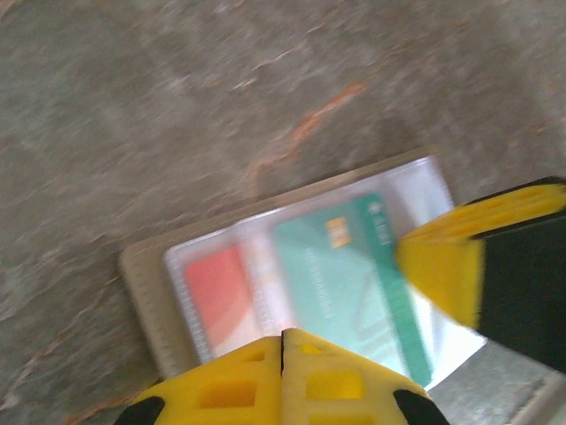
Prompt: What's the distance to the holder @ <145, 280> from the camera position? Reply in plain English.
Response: Close to 11.6 cm.

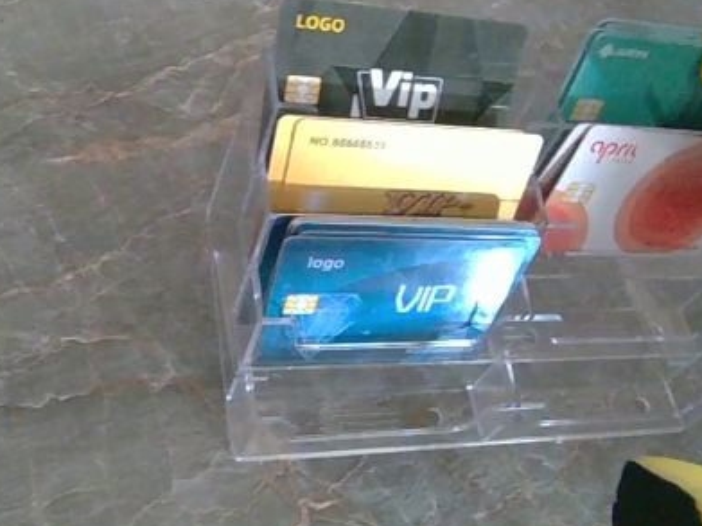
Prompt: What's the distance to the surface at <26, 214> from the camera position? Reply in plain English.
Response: Close to 25.9 cm.

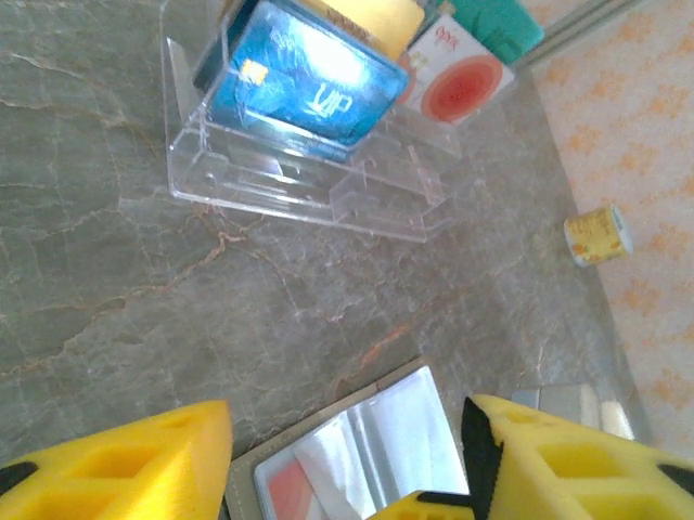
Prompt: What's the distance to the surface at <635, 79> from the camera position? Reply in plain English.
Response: Close to 69.1 cm.

